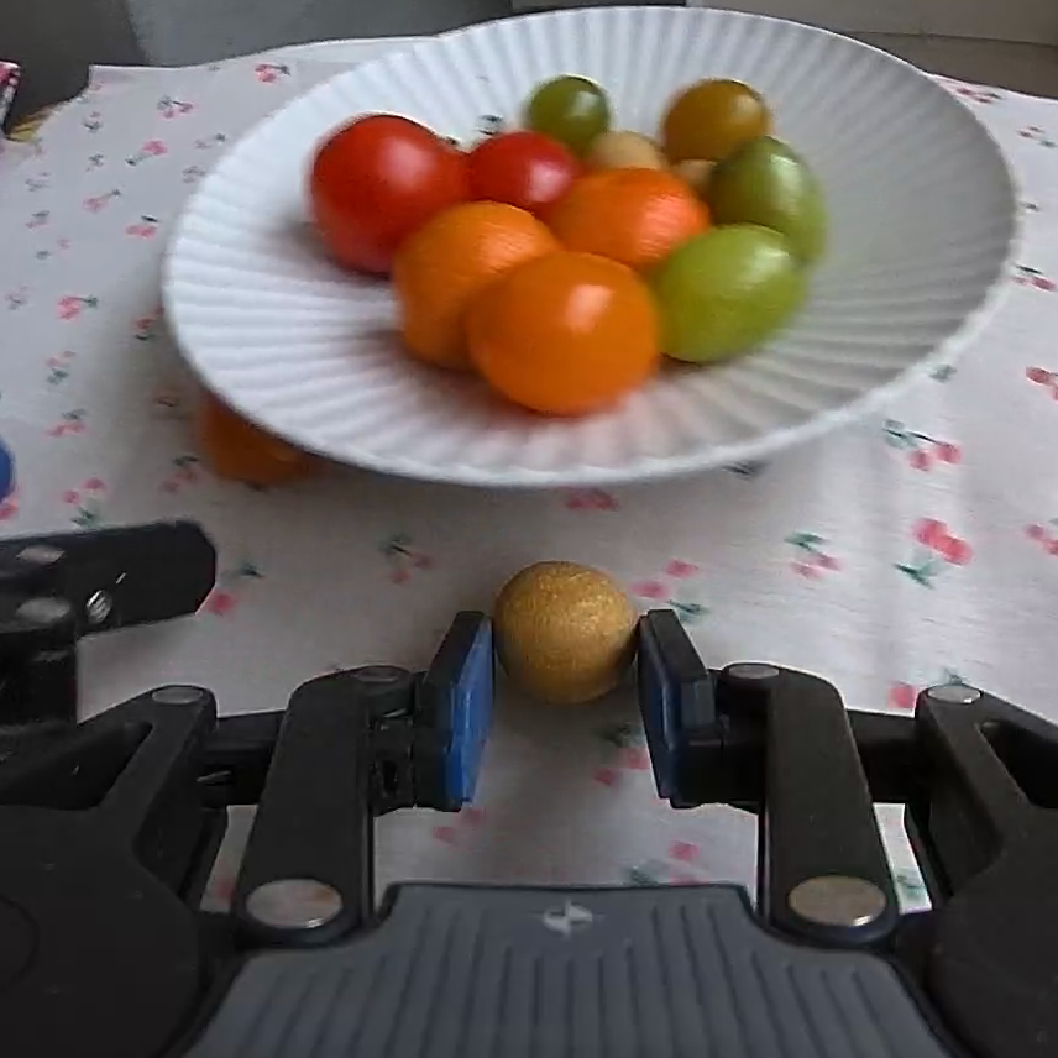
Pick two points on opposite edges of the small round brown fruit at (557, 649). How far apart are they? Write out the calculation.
Actual size ≈ 2.3 cm
Edge pixels: (547, 703), (575, 564)
Size in pixels = sqrt((575 - 547)^2 + (703 - 564)^2) = 142 px
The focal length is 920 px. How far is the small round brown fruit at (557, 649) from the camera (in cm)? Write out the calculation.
Depth = focal length * actual size / size in pixels = 920 * 2.3 / 142 = 14.9 cm
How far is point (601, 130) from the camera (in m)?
0.26
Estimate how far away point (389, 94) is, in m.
0.28
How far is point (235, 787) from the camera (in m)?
0.09
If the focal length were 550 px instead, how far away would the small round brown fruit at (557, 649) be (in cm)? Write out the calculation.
Depth = focal length * actual size / size in pixels = 550 * 2.3 / 142 = 8.9 cm
